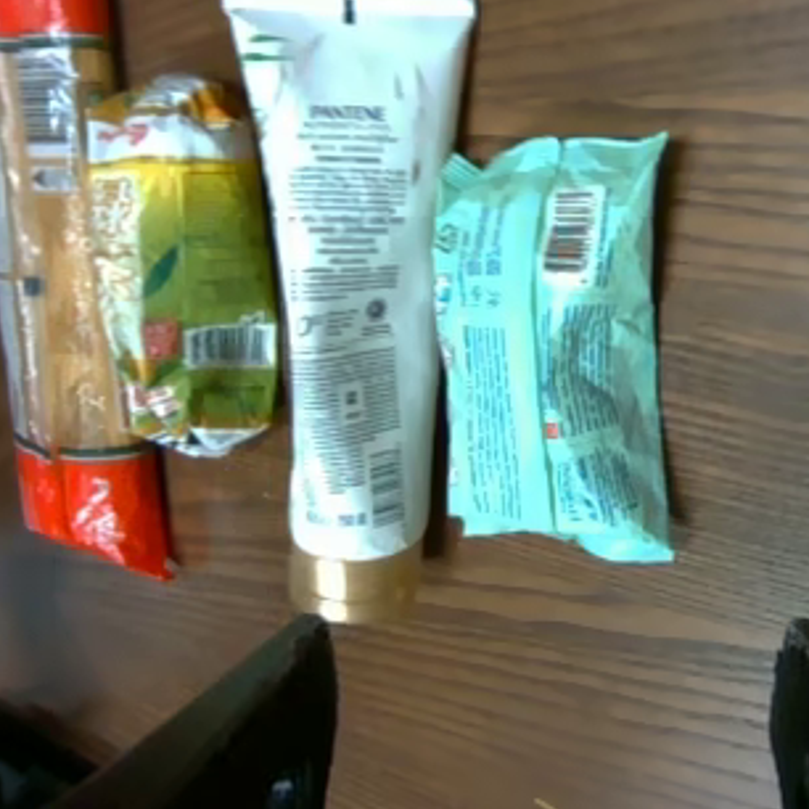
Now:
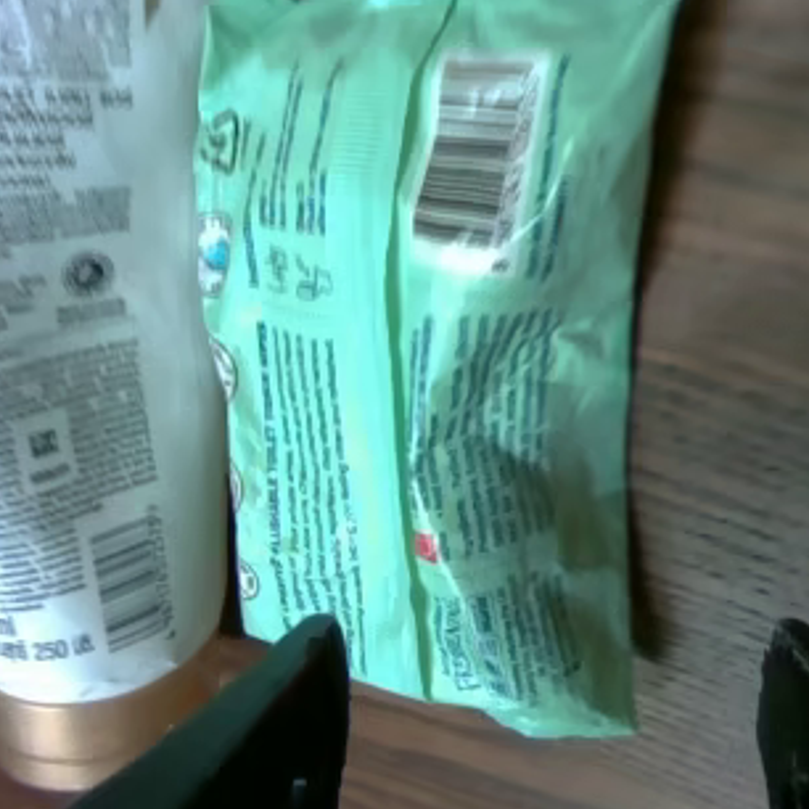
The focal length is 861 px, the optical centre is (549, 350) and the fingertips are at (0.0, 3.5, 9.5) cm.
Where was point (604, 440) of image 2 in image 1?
[644, 383]
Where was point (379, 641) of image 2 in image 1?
[527, 497]
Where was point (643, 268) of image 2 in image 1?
[657, 289]
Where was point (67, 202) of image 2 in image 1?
[373, 271]
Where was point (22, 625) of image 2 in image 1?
[333, 503]
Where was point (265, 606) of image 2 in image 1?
[463, 489]
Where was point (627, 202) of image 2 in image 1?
[643, 251]
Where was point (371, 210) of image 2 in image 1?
[523, 261]
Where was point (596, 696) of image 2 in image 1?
[646, 524]
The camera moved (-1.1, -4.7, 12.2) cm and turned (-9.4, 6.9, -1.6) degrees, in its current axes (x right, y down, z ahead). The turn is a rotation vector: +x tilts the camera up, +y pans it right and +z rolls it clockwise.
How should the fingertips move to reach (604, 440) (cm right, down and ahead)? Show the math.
Match in image 1: (644, 383)
Lens distortion: small
With the camera's turn undone = (644, 383) rotated by (9.4, -6.9, 1.6) degrees = (541, 242)
Shift in y = 242 − 440 = -198 px
Pixels from centre = 242 − 350 = -108 px
Depth = (focal length × move down − pixels from centre × move ahead) / shift = (861 × (-4.7) − (-108) × 12.2) / (-198) = (-4046.7 − (-1317.6)) / (-198) = -2729.1 / (-198) = 13.8 cm
Right of the camera = (x − centre x) × depth / focal length = (604 − 549) × 13.8 / 861 = 0.9 cm
Down from the camera = (y − centre y) × depth / focal length = (440 − 350) × 13.8 / 861 = 1.4 cm
Offset = (right, down, depth) − fingertips = (0.9, 1.4, 13.8) − (0.0, 3.5, 9.5) = (0.9, -2.1, 4.3) cm
Between the fingers? no
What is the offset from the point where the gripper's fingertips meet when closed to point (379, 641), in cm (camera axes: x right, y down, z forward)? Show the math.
Match in image 1: (527, 497)
Lens distortion: small
With the camera's turn undone = (527, 497) rotated by (9.4, -6.9, 1.6) degrees = (421, 353)
Shift in y = 353 − 641 = -288 px
Pixels from centre = 353 − 350 = 3 px
Depth = (focal length × move down − pixels from centre × move ahead) / shift = (861 × (-4.7) − 3 × 12.2) / (-288) = (-4046.7 − 36.6) / (-288) = -4083.3 / (-288) = 14.2 cm
Right of the camera = (x − centre x) × depth / focal length = (379 − 549) × 14.2 / 861 = -2.8 cm
Down from the camera = (y − centre y) × depth / focal length = (641 − 350) × 14.2 / 861 = 4.8 cm
Offset = (right, down, depth) − fingertips = (-2.8, 4.8, 14.2) − (0.0, 3.5, 9.5) = (-2.8, 1.3, 4.7) cm
Between the fingers? no
